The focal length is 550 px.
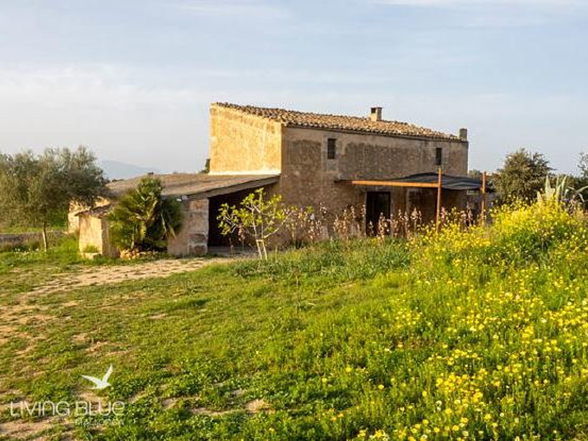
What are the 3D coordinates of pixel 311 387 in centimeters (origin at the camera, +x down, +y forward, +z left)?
(156, 509, -17)

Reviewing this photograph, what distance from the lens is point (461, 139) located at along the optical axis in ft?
78.6

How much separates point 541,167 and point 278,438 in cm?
2099

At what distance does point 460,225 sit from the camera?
1155 cm

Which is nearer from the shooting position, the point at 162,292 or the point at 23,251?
the point at 162,292

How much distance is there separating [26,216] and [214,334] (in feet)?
41.3

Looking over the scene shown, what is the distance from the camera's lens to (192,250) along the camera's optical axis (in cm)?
1647

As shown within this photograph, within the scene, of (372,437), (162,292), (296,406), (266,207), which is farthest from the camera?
(266,207)

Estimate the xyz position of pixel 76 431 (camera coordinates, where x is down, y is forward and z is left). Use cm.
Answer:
(182, 470, 188)

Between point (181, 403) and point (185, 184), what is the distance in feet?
50.0

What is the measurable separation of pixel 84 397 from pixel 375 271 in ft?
19.3

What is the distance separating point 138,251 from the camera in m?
15.7

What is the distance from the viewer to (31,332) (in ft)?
25.7

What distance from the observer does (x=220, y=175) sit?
2127 centimetres

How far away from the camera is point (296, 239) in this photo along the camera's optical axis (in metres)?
18.8

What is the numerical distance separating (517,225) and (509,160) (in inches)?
559

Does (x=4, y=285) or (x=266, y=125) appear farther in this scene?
(x=266, y=125)

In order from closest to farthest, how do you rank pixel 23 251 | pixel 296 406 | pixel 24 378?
pixel 296 406, pixel 24 378, pixel 23 251

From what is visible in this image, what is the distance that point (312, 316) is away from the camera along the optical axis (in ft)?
24.4

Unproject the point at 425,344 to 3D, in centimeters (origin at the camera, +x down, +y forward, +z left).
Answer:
(131, 579, -139)

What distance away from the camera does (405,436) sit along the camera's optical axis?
4.02 meters

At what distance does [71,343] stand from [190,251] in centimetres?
927

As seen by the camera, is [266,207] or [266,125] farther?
[266,125]
